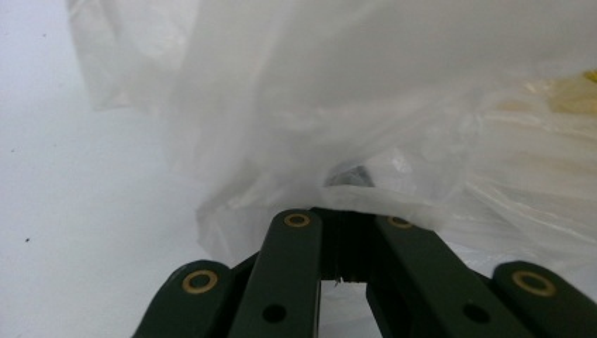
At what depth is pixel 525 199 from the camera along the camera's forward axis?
112 millimetres

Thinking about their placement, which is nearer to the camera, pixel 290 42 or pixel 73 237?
pixel 73 237

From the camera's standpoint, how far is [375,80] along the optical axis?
0.12 metres

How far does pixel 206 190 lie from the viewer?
0.313 ft

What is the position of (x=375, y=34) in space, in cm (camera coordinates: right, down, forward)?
(3.3, -5.6, 12.8)

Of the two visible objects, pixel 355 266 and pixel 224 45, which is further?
pixel 224 45

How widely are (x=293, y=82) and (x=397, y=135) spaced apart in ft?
0.14

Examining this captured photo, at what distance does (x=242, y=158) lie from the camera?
0.330ft

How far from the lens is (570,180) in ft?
0.39

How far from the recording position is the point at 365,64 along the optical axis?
0.12 meters

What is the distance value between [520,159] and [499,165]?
1.1 cm

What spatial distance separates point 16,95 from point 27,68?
0.040ft

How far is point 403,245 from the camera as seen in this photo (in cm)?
6.3

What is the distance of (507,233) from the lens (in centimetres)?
10.6

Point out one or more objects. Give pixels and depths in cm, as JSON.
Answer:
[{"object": "plastic bag", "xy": [393, 120], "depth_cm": 11.7}]

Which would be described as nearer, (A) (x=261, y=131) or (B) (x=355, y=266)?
(B) (x=355, y=266)

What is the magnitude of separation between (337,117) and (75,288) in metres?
0.10

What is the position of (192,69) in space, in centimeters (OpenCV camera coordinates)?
(-3.7, -3.4, 10.6)
